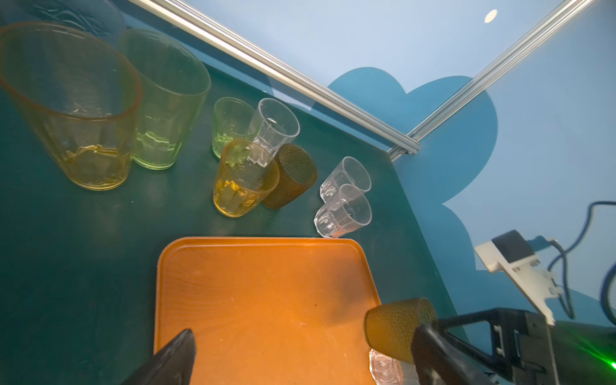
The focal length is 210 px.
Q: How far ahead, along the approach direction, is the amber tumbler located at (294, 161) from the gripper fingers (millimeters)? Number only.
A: 276
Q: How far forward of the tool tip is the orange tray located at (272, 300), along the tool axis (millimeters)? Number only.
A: 170
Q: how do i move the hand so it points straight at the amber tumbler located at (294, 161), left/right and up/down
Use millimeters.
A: 11 to the left / 2 up
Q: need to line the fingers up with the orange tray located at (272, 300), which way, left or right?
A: left
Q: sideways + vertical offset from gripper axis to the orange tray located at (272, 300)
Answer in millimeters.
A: 43 to the left / 164 down
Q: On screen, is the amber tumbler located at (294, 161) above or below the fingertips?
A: above
